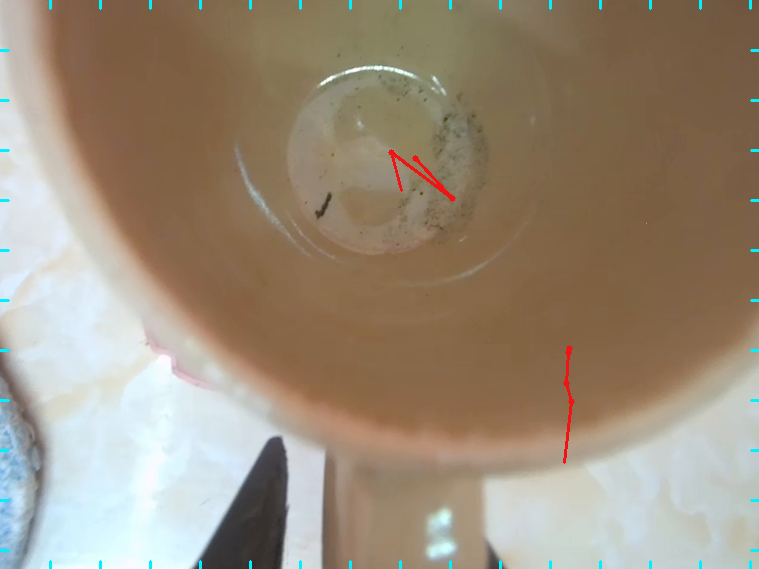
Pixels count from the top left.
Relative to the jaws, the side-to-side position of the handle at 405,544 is 0.008 m to the right.
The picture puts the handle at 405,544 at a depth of 0.048 m.
